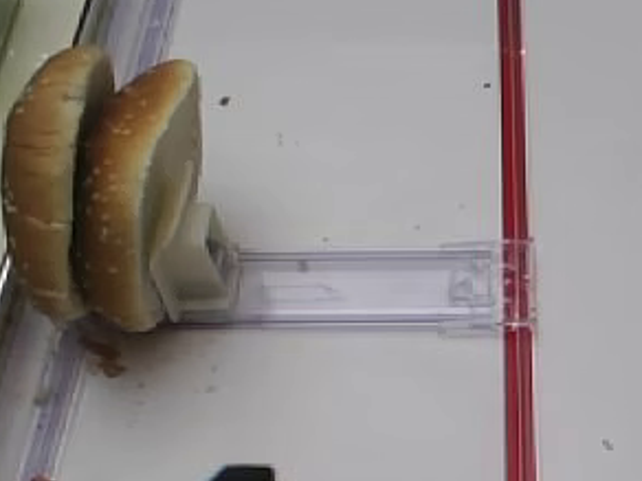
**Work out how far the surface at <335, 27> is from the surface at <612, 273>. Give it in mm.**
184mm

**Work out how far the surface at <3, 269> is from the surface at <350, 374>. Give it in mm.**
134mm

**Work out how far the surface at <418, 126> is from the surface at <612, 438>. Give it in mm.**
165mm

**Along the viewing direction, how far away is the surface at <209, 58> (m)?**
0.501m

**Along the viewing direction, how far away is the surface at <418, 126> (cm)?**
45.9cm

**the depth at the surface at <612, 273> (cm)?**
39.9cm

